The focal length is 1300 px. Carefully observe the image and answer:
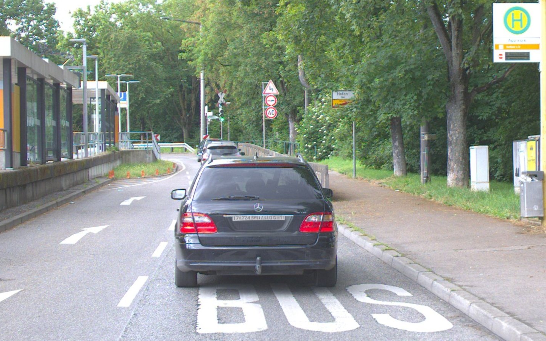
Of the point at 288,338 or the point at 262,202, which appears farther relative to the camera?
the point at 262,202

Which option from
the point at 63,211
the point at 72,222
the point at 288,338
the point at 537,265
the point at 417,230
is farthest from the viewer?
the point at 63,211

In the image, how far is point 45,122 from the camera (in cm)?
3330

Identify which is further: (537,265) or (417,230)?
(417,230)

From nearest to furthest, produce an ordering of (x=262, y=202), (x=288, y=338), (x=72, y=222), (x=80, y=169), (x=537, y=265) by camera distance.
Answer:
1. (x=288, y=338)
2. (x=262, y=202)
3. (x=537, y=265)
4. (x=72, y=222)
5. (x=80, y=169)

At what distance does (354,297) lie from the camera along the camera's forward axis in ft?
45.8

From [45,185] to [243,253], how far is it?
19573 millimetres

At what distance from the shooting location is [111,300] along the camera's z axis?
13452 millimetres

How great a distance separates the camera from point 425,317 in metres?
12.2

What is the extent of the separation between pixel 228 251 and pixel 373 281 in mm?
2917

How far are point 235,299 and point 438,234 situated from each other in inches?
310

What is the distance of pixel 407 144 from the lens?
4189 cm

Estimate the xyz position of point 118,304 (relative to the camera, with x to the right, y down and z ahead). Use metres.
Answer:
(-1.52, 1.32, 12.91)

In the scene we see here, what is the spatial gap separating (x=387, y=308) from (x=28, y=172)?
16.7 m

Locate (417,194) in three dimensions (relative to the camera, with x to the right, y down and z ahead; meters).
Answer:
(3.75, 0.61, 33.70)

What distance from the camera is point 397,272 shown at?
54.5ft

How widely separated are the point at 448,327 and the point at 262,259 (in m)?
2.23

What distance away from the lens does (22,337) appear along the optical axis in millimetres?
10953

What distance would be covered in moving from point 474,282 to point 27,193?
55.4 feet

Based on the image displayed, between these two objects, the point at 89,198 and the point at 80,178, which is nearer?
the point at 89,198

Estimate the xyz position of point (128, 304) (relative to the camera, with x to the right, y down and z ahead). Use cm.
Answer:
(-145, 134, 1313)

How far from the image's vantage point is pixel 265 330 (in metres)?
11.2

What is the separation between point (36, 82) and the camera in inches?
1228
